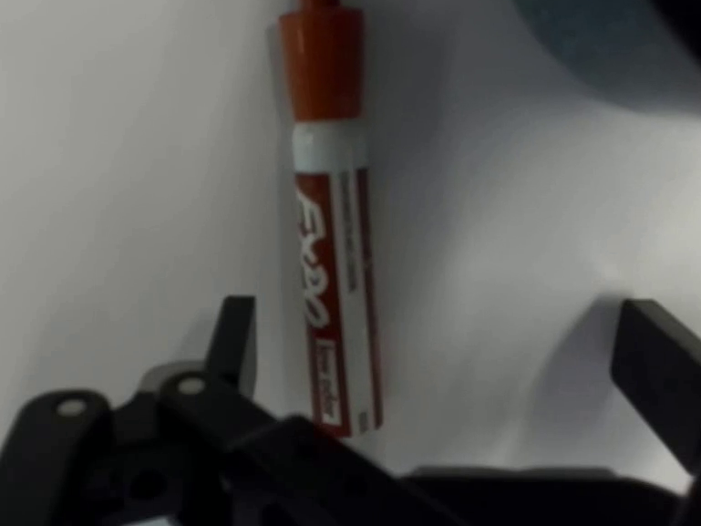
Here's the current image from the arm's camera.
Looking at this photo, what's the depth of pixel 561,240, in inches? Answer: ~6.4in
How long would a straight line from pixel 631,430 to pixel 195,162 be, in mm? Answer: ~127mm
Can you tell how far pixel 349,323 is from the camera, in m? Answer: ~0.154m
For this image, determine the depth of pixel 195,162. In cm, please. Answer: ~16.1cm
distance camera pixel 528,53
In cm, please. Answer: ~15.1cm
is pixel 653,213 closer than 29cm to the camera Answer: yes
